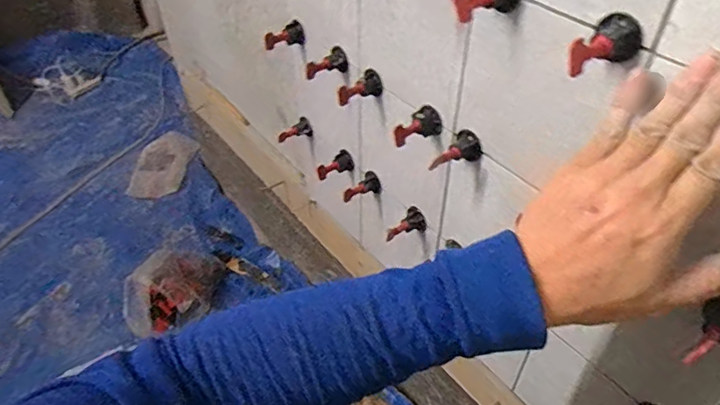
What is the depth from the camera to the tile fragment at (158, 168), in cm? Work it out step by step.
Edge pixels: (177, 131), (145, 198)
Actual size across the view ≈ 20.6 cm
Size in the image = √((177 − 145)² + (198 − 131)²) = 74 px
Focal length ≈ 520 px
Depth = focal length × actual size ÷ size in the image = 520 × 20.6 ÷ 74 = 144.8 cm
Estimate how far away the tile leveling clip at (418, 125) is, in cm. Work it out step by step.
Edge pixels: (393, 132), (441, 117)
Actual size across the view ≈ 5.0 cm
Size in the image = √((441 − 393)² + (132 − 117)²) = 50 px
Depth = focal length × actual size ÷ size in the image = 520 × 5.0 ÷ 50 = 52.0 cm
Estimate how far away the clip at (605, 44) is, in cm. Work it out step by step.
Edge pixels: (568, 52), (642, 30)
Actual size across the view ≈ 4.8 cm
Size in the image = √((642 − 568)² + (52 − 30)²) = 77 px
Depth = focal length × actual size ÷ size in the image = 520 × 4.8 ÷ 77 = 32.4 cm
